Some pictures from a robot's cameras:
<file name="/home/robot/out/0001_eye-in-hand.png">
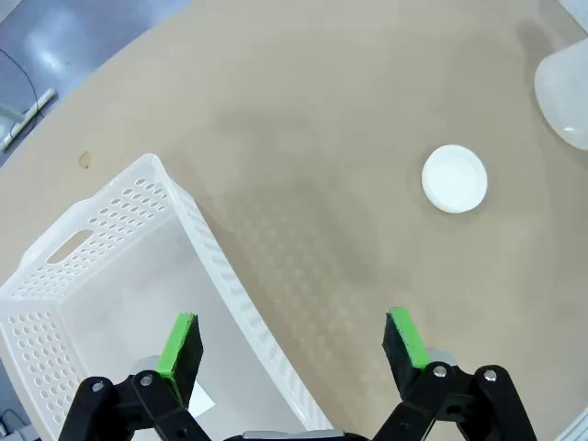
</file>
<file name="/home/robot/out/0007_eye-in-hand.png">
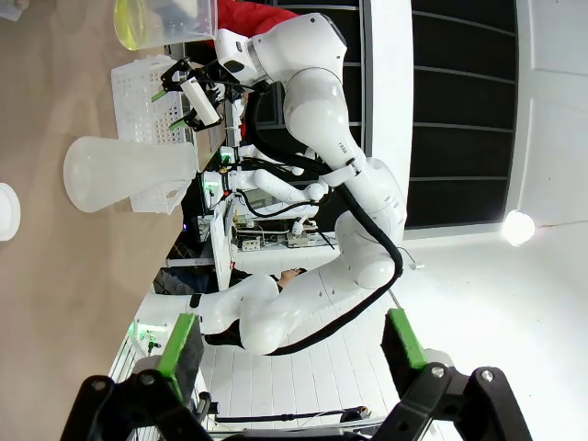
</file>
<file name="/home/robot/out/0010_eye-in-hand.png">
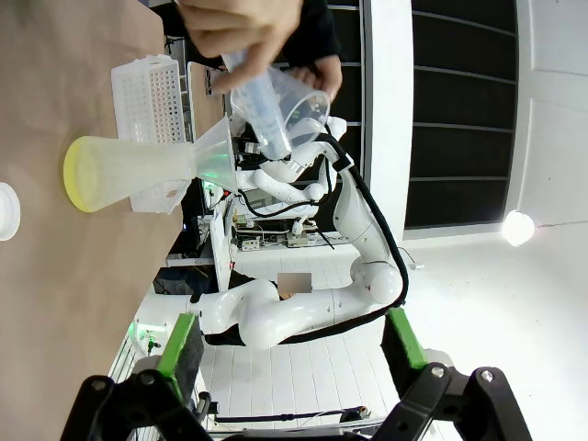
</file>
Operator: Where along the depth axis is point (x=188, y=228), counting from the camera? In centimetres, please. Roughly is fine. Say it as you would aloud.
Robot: Two hundred seventy-four centimetres.
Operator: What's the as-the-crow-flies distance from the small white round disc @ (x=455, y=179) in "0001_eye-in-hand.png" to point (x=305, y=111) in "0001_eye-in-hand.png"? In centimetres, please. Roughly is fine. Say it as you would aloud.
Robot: Thirteen centimetres.
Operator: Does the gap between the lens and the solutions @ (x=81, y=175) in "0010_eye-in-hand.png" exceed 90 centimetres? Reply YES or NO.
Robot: NO.
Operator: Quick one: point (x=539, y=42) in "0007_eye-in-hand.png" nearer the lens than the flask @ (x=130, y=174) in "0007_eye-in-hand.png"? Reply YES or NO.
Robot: NO.
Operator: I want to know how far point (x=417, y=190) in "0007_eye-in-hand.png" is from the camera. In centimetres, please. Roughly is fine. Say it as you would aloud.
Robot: Four hundred eighty-five centimetres.
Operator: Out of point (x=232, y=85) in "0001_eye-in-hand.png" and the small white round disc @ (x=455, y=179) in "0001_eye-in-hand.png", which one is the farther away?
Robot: Point (x=232, y=85) in "0001_eye-in-hand.png".
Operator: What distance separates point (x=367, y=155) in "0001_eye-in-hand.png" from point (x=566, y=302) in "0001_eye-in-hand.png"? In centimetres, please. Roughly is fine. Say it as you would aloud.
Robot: Twenty-three centimetres.
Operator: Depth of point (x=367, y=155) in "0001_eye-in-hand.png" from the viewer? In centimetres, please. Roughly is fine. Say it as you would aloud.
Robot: Twenty-six centimetres.
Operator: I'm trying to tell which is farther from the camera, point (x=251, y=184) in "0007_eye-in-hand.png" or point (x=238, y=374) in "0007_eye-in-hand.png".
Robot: Point (x=238, y=374) in "0007_eye-in-hand.png".
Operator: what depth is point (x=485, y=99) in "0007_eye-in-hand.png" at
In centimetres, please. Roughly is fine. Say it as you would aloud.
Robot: Four hundred nineteen centimetres.
